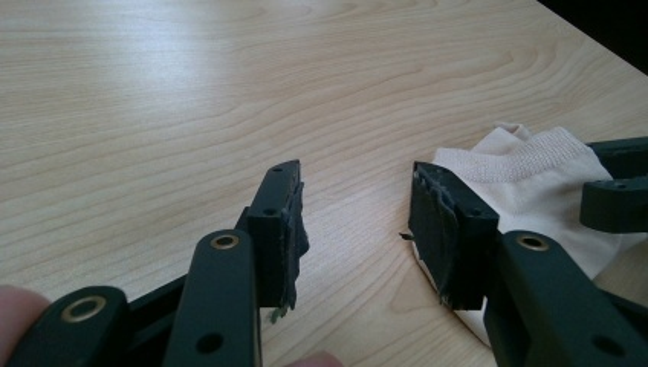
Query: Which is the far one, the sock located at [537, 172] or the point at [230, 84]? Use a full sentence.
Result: Between the sock located at [537, 172] and the point at [230, 84], the object deeper in the scene is the point at [230, 84].
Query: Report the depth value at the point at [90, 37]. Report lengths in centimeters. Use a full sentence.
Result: The point at [90, 37] has a depth from the camera of 18.4 cm.
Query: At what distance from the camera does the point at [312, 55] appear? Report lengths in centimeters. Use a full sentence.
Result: Measured from the camera, the point at [312, 55] is 23.3 cm away.
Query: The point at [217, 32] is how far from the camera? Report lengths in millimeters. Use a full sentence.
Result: From the viewpoint of this photo, the point at [217, 32] is 219 mm away.
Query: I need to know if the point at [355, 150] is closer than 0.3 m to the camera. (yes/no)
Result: Yes.
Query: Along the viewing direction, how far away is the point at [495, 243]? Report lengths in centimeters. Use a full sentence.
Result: Measured from the camera, the point at [495, 243] is 7.3 cm away.
